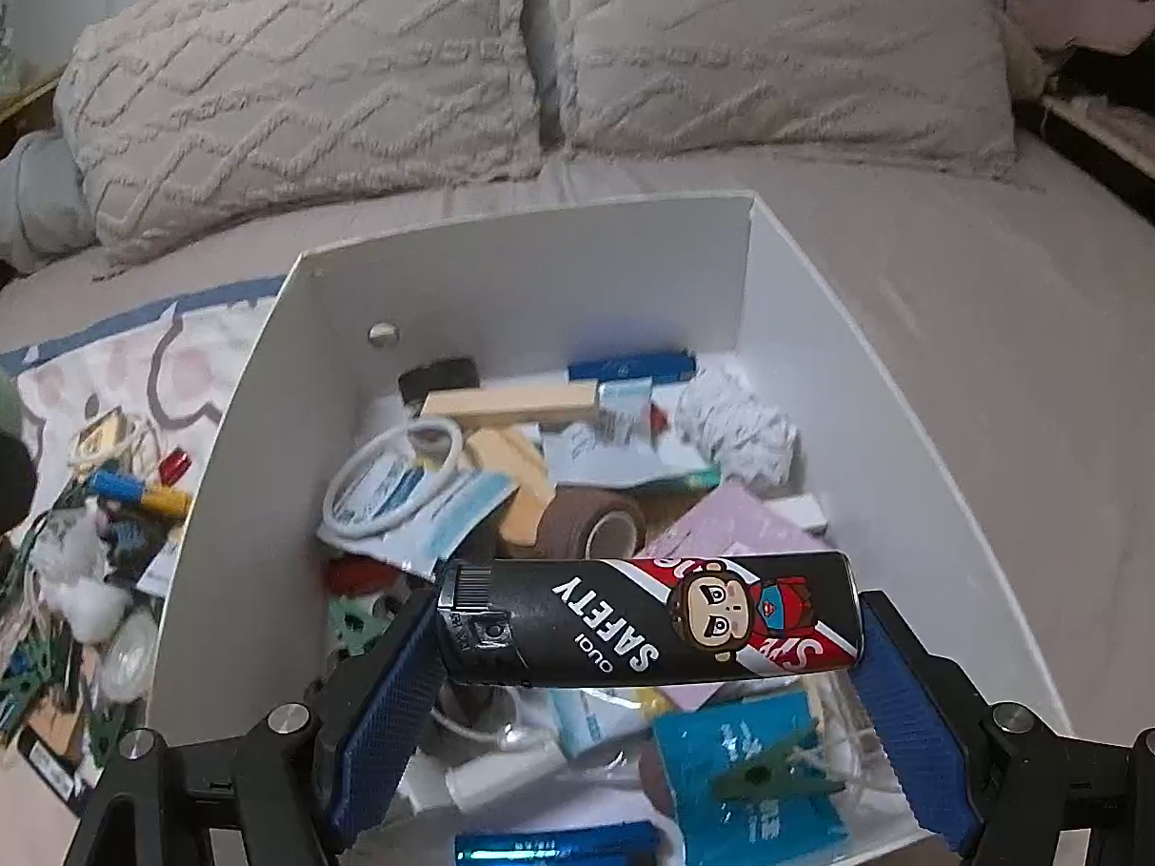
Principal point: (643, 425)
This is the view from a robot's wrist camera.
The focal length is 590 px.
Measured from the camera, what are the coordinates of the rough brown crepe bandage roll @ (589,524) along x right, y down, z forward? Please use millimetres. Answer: (-24, 32, 231)
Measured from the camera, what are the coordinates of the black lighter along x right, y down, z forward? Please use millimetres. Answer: (12, 31, 101)
